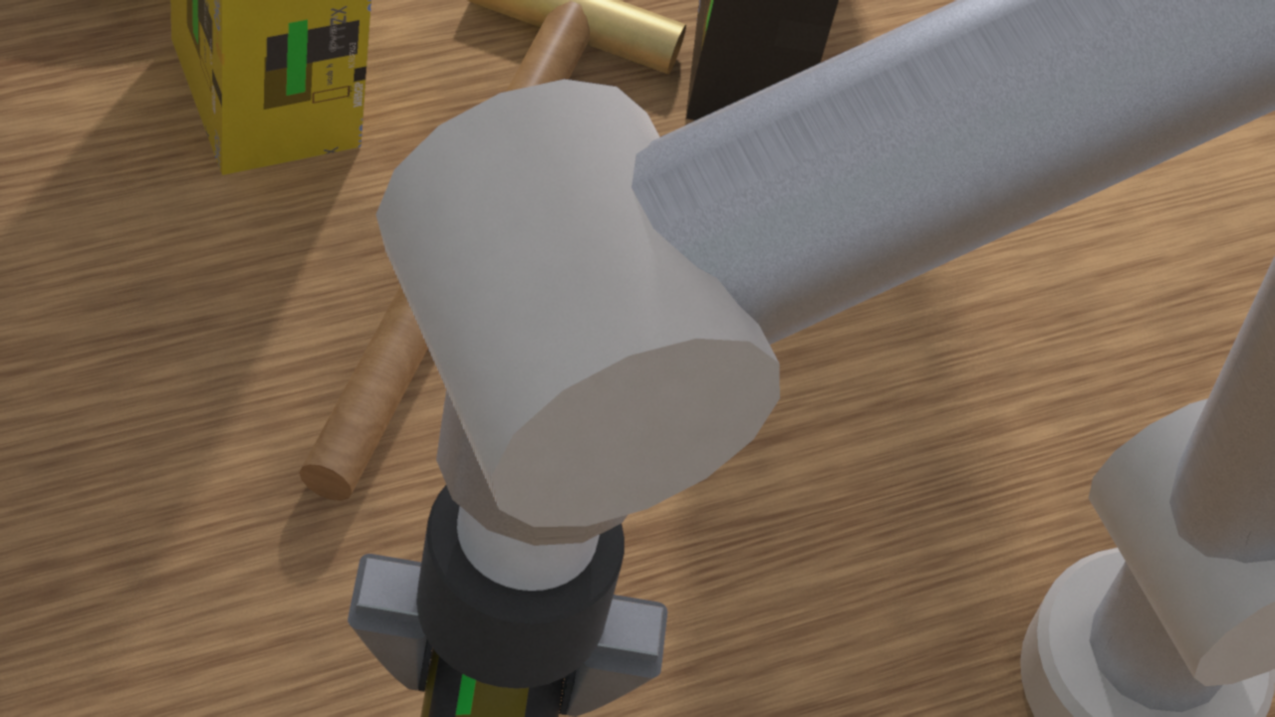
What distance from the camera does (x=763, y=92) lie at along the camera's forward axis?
0.63m

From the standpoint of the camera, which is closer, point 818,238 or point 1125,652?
point 818,238

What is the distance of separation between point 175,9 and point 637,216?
2.040 ft

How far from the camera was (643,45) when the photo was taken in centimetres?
121.5

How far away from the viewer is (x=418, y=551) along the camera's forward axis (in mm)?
1051

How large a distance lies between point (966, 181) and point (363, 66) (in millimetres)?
568

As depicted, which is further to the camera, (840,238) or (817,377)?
(817,377)

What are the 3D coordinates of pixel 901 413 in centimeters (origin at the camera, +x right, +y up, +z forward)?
(12.4, -2.6, 112.9)

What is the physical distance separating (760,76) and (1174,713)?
0.37 metres

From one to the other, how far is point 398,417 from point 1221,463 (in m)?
0.38

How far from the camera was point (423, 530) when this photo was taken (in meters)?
1.06

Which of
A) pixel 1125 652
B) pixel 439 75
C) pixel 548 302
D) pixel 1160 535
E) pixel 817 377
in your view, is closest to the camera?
pixel 548 302

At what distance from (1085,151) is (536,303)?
0.477 ft

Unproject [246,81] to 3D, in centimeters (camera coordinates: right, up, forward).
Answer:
(-17.9, 12.7, 110.6)

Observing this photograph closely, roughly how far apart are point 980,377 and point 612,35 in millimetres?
255

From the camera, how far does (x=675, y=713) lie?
102.2 cm

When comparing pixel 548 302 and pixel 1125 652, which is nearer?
pixel 548 302

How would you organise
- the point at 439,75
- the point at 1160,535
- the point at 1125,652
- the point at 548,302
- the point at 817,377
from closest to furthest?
the point at 548,302 < the point at 1160,535 < the point at 1125,652 < the point at 817,377 < the point at 439,75

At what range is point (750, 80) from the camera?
3.899 ft

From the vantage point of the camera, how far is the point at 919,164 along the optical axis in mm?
605

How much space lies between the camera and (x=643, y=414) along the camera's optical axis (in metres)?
0.60

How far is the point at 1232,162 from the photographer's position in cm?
125.2

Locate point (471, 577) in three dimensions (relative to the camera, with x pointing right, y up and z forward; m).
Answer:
(-0.049, -0.064, 0.711)
